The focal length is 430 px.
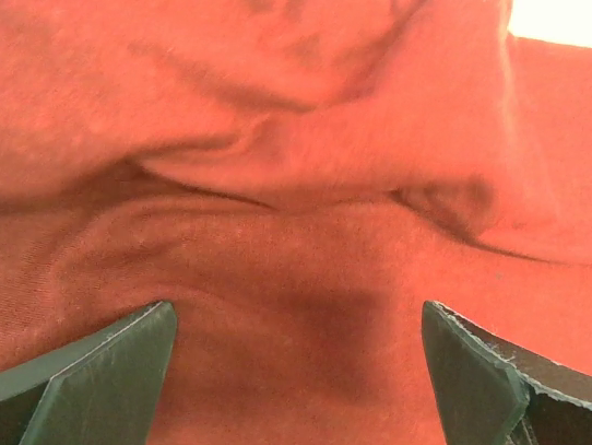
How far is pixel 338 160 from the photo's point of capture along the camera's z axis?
128 millimetres

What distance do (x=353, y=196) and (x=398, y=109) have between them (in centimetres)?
3.2

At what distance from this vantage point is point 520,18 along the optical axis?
0.18 metres

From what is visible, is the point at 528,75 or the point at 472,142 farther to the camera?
the point at 528,75

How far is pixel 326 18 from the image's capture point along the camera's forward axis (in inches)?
5.49

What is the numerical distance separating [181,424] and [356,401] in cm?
6.4

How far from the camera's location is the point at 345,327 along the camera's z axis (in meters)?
0.16

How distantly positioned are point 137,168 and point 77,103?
23 mm

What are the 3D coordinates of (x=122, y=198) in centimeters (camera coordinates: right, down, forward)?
(-5.4, -0.7, 13.6)

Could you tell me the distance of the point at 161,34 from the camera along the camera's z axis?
124 mm

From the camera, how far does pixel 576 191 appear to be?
0.588 feet

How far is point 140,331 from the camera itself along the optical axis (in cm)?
12.0

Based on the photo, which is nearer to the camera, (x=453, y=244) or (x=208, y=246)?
(x=208, y=246)

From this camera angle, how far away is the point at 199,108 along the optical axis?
124 millimetres

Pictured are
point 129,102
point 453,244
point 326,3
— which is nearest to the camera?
point 129,102

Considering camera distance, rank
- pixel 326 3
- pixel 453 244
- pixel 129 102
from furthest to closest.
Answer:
pixel 453 244, pixel 326 3, pixel 129 102

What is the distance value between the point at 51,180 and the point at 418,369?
14.1cm

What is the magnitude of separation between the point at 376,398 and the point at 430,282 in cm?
4.9

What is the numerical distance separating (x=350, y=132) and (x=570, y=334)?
142 millimetres

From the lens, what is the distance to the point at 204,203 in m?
0.14

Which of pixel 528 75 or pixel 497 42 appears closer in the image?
pixel 497 42

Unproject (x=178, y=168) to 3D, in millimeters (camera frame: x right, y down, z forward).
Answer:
(-34, -15, 127)

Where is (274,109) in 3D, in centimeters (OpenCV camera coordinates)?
(-0.6, -3.4, 13.2)
